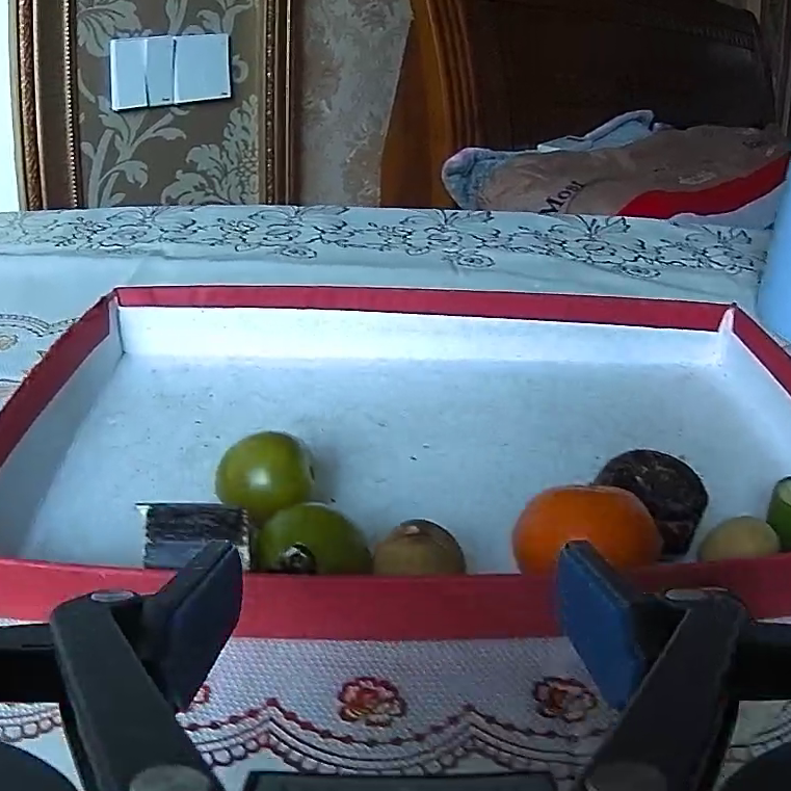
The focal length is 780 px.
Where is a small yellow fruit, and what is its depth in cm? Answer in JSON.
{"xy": [739, 538], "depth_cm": 22.3}
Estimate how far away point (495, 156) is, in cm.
123.9
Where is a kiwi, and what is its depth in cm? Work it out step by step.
Pixel: (420, 549)
Edges: (375, 547), (460, 547)
Size in the image = 460 - 375 = 85 px
Actual size ≈ 2.5 cm
Distance from the camera = focal length · actual size / size in the image = 780 · 2.5 / 85 = 22.9 cm
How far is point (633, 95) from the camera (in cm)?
165.8
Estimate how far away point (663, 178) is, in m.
1.277
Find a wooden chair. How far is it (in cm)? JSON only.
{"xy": [565, 63], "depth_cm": 143.0}
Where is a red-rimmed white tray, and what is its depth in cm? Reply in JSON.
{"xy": [410, 604], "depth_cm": 20.2}
